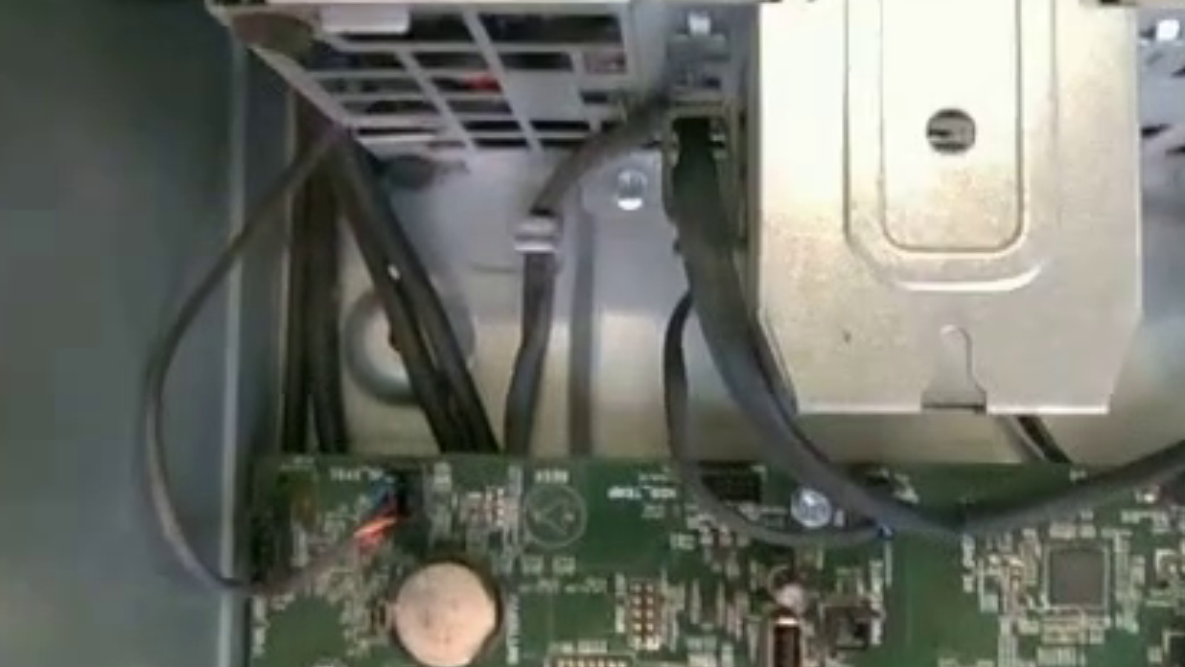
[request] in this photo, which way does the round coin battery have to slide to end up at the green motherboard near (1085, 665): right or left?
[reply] Right.
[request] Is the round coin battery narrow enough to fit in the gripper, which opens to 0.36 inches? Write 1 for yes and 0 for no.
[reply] 0
